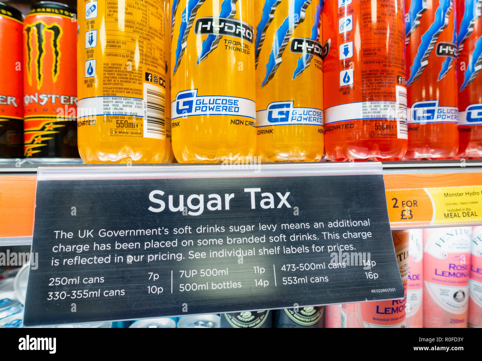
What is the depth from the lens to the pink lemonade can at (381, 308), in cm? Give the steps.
Edge pixels: (392, 231), (387, 327)
Physical span across the view ≈ 9.5 cm
Span in pixels = √((392 − 387)² + (327 − 231)²) = 96 px
Focal length ≈ 310 px
Distance = focal length × physical span / span in pixels = 310 × 9.5 / 96 = 30.7 cm
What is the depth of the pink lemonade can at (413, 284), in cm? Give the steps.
Edge pixels: (414, 229), (414, 327)
Physical span across the view ≈ 11.1 cm
Span in pixels = 327 − 229 = 98 px
Distance = focal length × physical span / span in pixels = 310 × 11.1 / 98 = 35.1 cm
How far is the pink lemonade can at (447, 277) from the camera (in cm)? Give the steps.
Edge pixels: (447, 227), (447, 327)
Physical span across the view ≈ 11.3 cm
Span in pixels = 327 − 227 = 100 px
Distance = focal length × physical span / span in pixels = 310 × 11.3 / 100 = 35.0 cm
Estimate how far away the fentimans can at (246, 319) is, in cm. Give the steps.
Edge pixels: (220, 318), (272, 318)
Physical span across the view ≈ 5.2 cm
Span in pixels = 272 − 220 = 52 px
Distance = focal length × physical span / span in pixels = 310 × 5.2 / 52 = 31.0 cm
